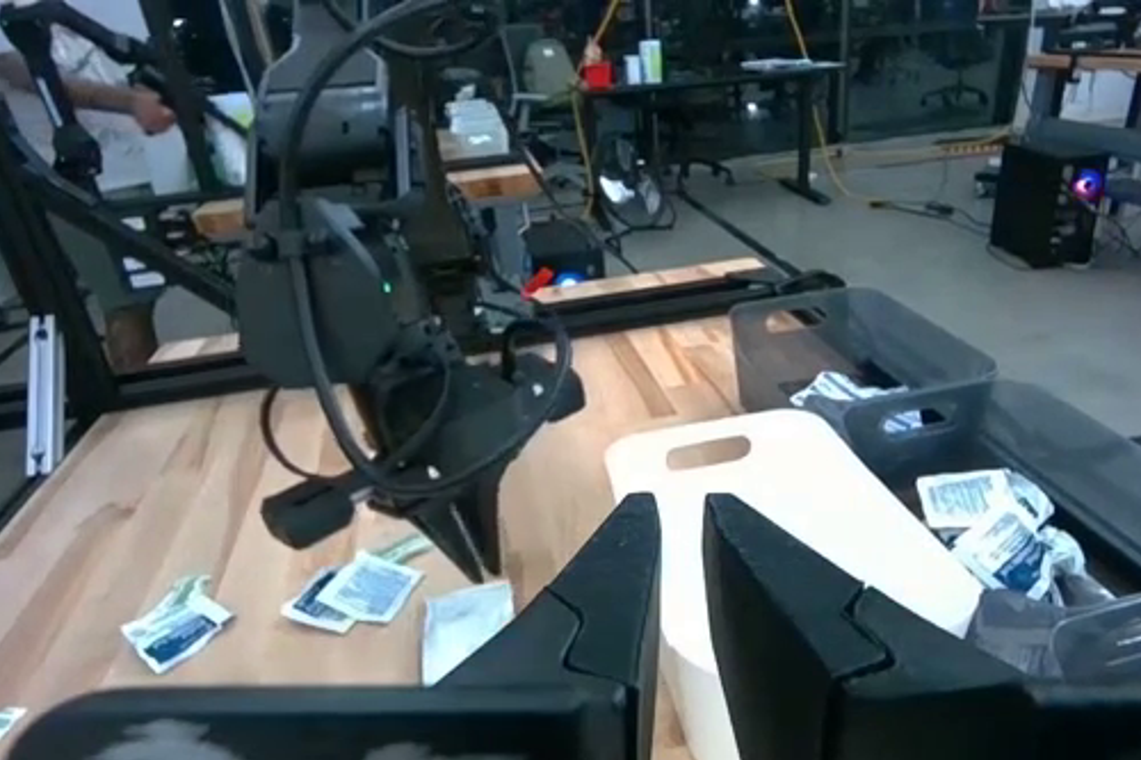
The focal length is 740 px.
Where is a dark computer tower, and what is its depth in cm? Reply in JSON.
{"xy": [1053, 179], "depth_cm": 292.9}
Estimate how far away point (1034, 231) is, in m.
3.08
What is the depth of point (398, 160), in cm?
33.8
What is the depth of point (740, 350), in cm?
63.6
